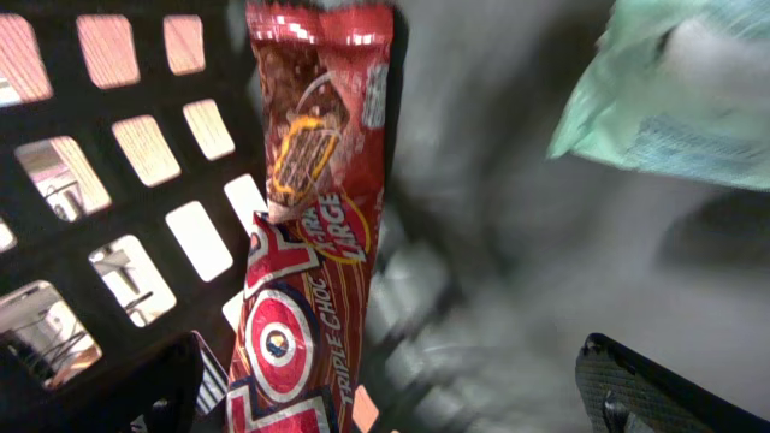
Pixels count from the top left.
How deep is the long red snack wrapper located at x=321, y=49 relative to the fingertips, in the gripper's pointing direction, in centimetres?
Roughly 6.1 cm ahead of the tips.
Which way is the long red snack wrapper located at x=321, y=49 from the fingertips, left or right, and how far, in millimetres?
Maybe 20 mm left.
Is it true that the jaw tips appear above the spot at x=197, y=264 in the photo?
No.
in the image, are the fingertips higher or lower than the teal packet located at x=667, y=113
In the image, the fingertips appear lower than the teal packet located at x=667, y=113.
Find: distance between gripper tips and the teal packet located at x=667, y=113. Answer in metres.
About 0.081 m.
